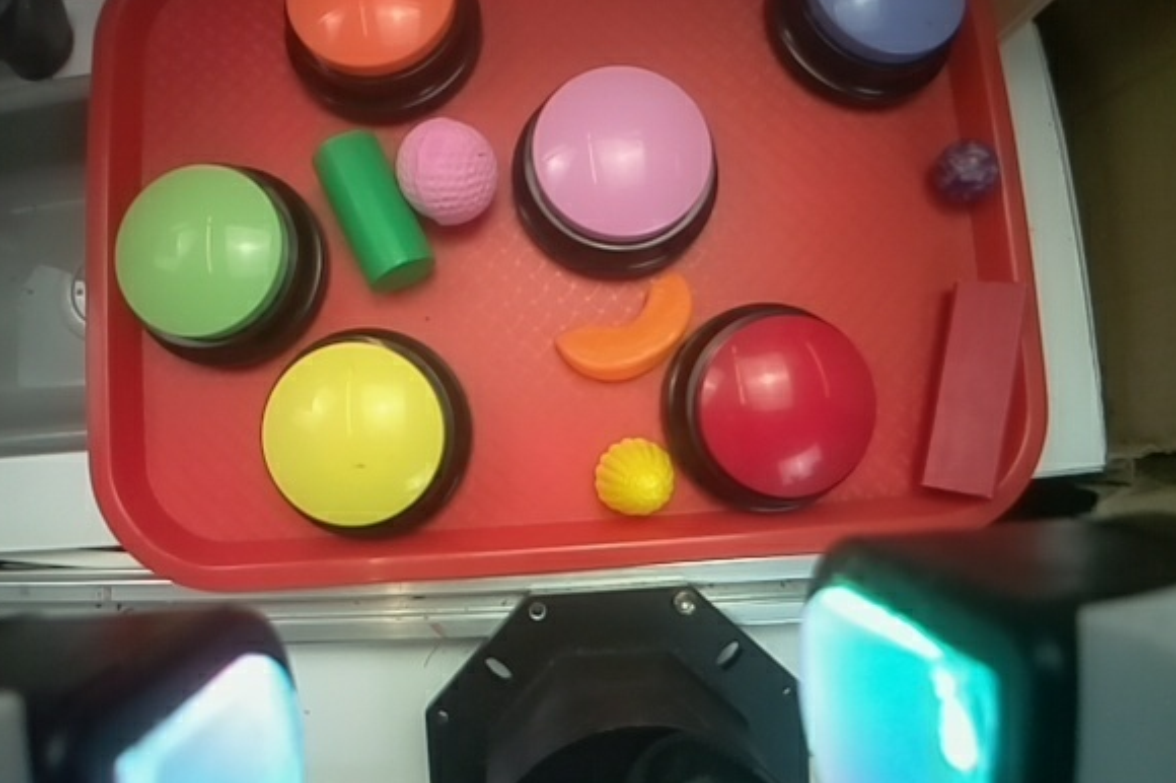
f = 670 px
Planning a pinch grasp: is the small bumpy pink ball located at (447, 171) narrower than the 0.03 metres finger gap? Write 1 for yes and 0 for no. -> 0
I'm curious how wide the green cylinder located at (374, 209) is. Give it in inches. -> Roughly 1.0 inches.
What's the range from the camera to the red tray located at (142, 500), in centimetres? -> 27.7 centimetres.
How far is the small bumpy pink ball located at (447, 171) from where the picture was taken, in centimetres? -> About 25.6 centimetres from the camera.
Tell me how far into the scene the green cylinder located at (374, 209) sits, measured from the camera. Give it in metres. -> The green cylinder located at (374, 209) sits about 0.261 metres away.
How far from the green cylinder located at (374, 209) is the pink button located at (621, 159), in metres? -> About 0.099 metres.
